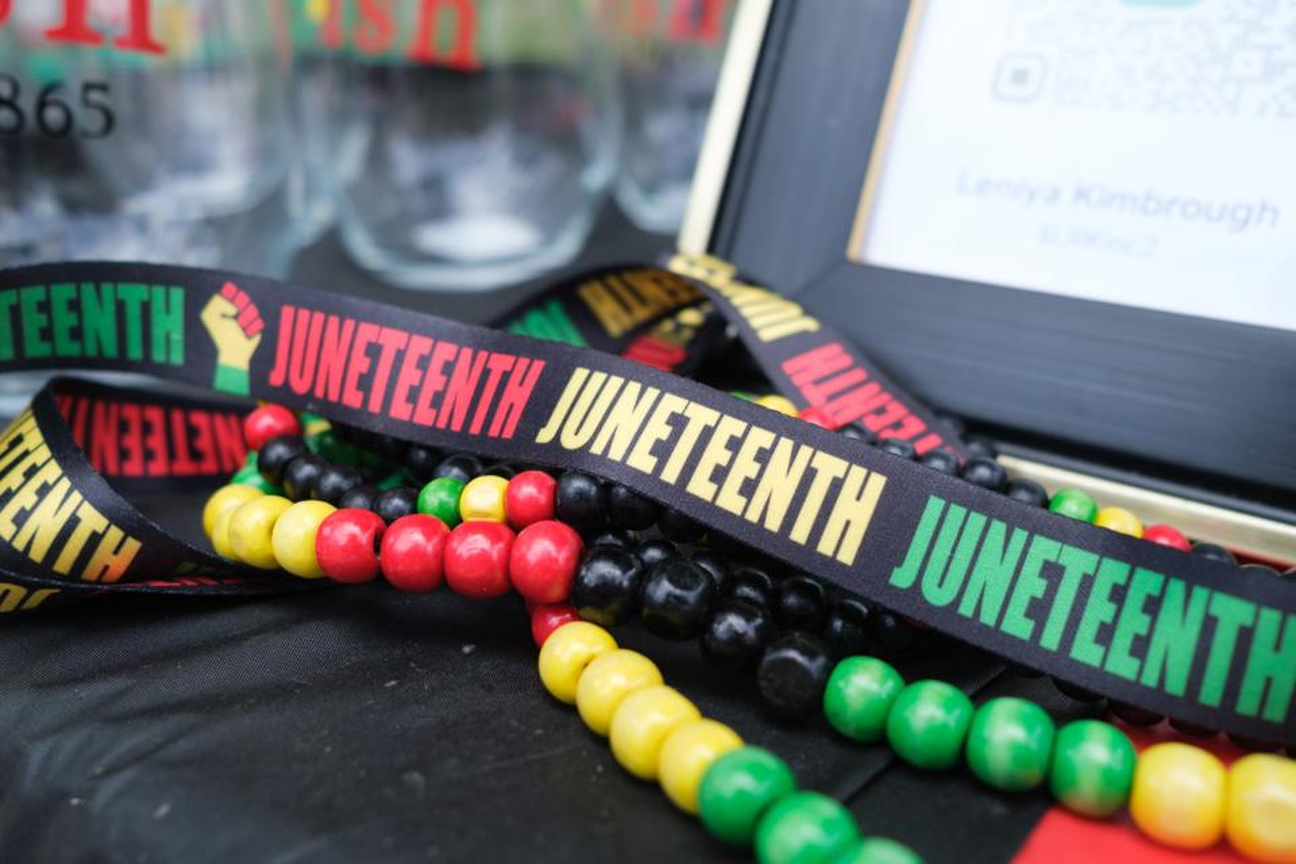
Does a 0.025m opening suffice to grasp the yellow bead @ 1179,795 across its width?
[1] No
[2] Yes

2

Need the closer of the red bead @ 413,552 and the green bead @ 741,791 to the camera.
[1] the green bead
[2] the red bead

1

